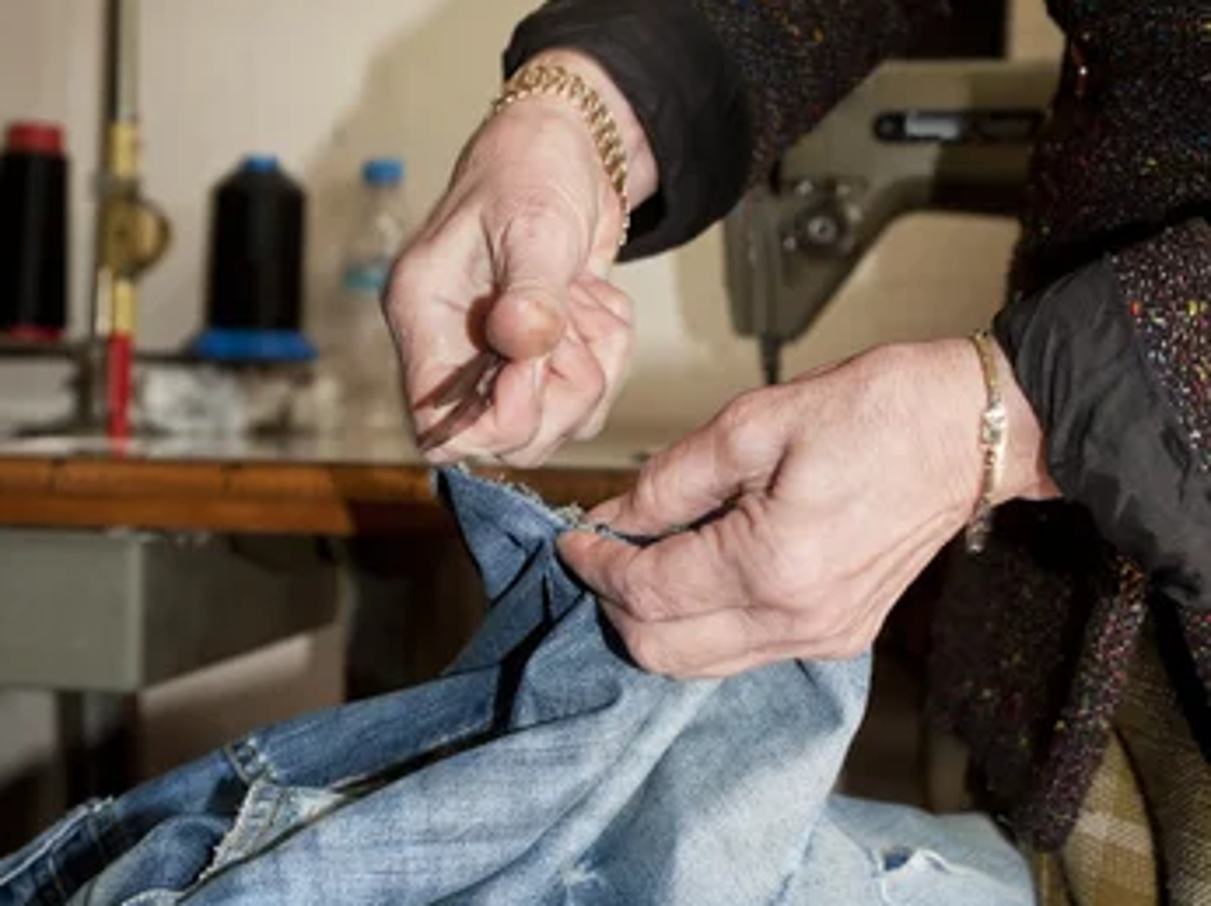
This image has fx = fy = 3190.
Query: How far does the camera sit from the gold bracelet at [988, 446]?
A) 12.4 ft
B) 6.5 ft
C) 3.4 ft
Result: C)
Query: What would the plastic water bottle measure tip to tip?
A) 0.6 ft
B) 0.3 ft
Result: A)
